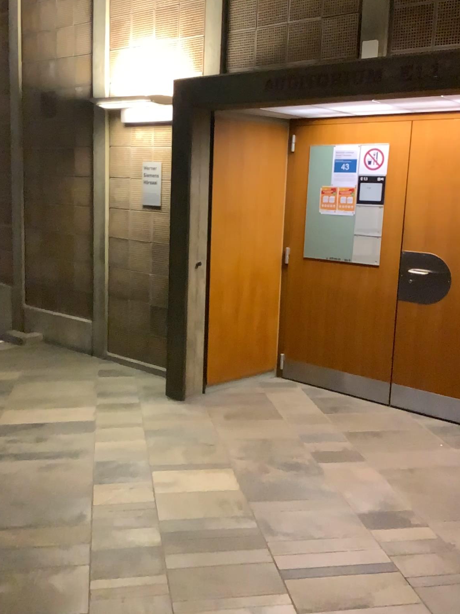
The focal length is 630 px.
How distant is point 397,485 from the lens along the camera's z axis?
3.40m

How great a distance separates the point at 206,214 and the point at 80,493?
2.14 m

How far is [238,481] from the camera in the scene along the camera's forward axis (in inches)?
132

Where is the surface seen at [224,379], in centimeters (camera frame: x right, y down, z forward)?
(-5, 56, 490)

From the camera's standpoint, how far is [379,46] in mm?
3615

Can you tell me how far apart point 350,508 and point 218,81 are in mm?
2654

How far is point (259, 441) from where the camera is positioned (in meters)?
3.91

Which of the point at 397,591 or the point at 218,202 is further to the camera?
the point at 218,202

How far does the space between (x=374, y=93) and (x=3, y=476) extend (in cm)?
284

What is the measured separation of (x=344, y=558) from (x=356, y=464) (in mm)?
962

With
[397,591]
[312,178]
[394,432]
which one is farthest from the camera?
[312,178]

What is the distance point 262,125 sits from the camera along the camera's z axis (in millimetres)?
4641

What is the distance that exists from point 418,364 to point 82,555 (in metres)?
2.76

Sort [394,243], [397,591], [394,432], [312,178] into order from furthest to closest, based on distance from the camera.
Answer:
[312,178] → [394,243] → [394,432] → [397,591]

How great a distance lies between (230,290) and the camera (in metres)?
4.75

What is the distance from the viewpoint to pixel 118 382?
16.0ft

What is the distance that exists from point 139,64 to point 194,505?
341 centimetres

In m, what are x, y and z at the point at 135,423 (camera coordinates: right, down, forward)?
(-0.61, 0.75, 4.08)

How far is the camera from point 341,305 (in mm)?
4813

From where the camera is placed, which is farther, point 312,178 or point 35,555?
point 312,178

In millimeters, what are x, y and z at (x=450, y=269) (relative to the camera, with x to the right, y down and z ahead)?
(1485, -250, 4254)

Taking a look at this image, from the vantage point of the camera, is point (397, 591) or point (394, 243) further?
point (394, 243)

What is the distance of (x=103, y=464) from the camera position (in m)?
3.46
